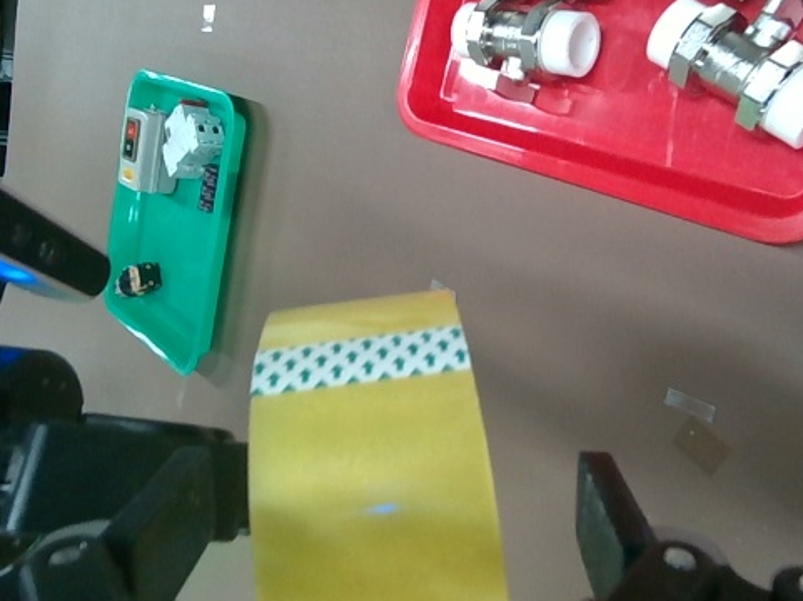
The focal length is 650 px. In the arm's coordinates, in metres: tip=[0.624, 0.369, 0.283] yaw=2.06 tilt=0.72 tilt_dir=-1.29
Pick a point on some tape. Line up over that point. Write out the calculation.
Tape: pixel (376, 499)
Where the gripper would land: (402, 468)
Gap right in the image ≈ 0.005 m (as if seen from straight overhead; perspective puts the point's pixel left of the landing spot)
Gap up in the image ≈ -0.001 m
Image right, in the arm's axes = (cos(yaw), sin(yaw)) = (cos(2.06), sin(2.06)) = (-0.470, 0.883)
Image up, in the arm's axes = (-sin(yaw), cos(yaw)) = (-0.883, -0.470)
Move = gap right · image right + gap up · image up = 0.005 · (-0.470, 0.883) + (-0.001) · (-0.883, -0.470) = (-0.001, 0.005) m
New position = tip + move = (0.624, 0.369) + (-0.001, 0.005) = (0.623, 0.374) m
Distance to move = √((-0.001)² + 0.005²) = 0.005 m
Already lined up (within 0.02 m)? 0.005 < 0.02, so yes
